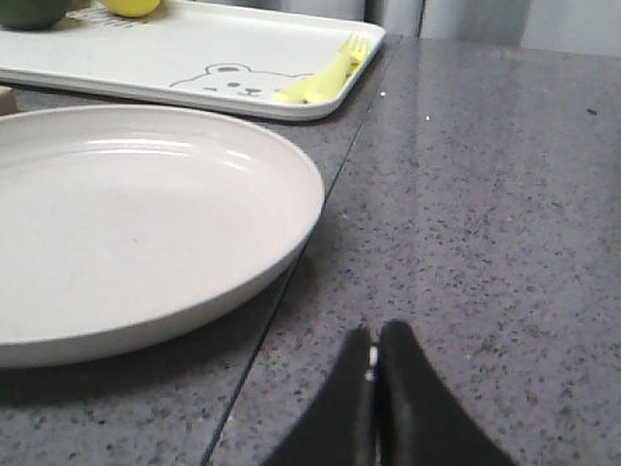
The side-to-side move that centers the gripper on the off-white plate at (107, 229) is 12.3 cm to the left.
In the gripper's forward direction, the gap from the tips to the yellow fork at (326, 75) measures 37.8 cm.
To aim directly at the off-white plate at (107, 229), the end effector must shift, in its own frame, down.
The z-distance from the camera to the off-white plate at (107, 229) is 28.5 cm.
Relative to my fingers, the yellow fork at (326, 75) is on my left.
